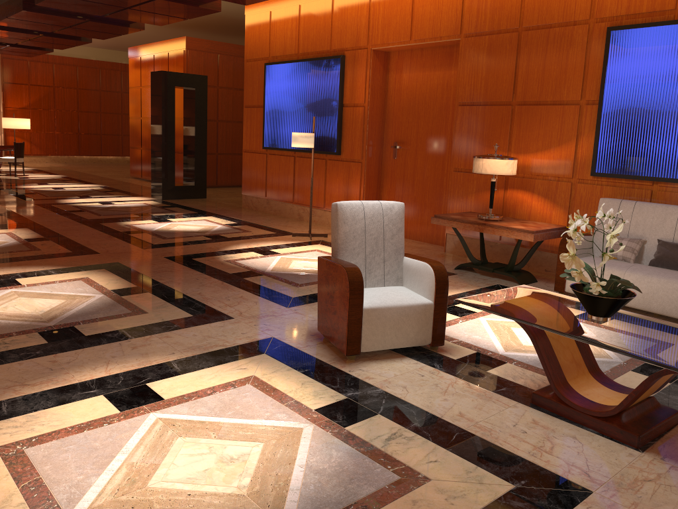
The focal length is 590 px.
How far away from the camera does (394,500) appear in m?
2.32

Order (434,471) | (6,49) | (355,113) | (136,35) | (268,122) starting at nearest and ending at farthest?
(434,471) → (355,113) → (268,122) → (6,49) → (136,35)

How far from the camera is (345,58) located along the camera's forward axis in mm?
8606

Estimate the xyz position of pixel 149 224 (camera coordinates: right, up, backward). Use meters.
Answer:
(-2.79, 0.10, -8.67)

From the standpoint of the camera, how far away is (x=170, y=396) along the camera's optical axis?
313 cm

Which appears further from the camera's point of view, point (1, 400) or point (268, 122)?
point (268, 122)

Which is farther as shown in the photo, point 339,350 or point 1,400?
point 339,350

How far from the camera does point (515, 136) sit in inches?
261

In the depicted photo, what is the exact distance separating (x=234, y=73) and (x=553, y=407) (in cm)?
1285

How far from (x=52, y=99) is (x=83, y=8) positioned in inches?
495

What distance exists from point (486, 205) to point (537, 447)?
4.48 meters

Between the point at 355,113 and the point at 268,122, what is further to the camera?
the point at 268,122

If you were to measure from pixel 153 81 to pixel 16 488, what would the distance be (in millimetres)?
10335

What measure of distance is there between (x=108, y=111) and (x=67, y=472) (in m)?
21.7

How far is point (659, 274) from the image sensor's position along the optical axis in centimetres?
496

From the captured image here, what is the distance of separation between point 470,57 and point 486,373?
4507mm

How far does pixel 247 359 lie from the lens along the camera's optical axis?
12.1ft

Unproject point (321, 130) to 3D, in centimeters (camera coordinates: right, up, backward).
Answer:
(-27, 154, -905)

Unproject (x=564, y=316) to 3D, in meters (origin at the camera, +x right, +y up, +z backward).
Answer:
(1.24, -0.47, -3.23)

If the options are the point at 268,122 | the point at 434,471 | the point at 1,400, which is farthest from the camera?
the point at 268,122

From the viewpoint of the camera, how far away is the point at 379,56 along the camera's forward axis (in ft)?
27.4

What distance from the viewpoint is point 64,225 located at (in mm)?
8223

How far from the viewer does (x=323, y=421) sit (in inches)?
116
